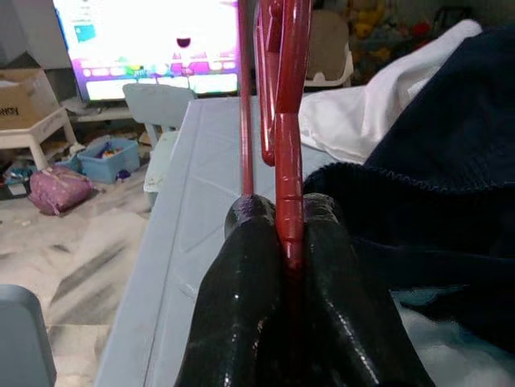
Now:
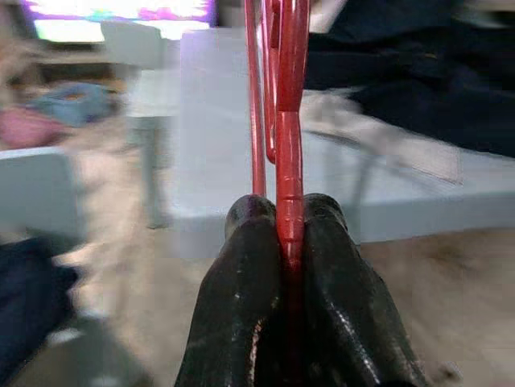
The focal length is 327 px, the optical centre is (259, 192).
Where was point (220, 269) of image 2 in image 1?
on the gripper
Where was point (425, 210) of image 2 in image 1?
out of view
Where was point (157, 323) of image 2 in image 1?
out of view
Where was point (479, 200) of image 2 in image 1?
out of view
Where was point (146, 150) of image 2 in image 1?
hidden
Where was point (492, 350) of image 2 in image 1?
out of view
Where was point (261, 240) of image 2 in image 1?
on the gripper
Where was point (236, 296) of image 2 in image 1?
on the gripper
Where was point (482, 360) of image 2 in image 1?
out of view
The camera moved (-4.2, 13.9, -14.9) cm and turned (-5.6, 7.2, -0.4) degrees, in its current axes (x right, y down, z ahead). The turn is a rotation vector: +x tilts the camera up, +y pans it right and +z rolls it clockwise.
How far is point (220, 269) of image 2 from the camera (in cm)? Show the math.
Same point in image 1: it moves with the camera, so can't triangulate
Depth by eye ~ 6.4 cm
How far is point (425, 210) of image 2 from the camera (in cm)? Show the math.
Same point in image 1: out of view, so can't triangulate
Depth by eye ~ 22.4 cm
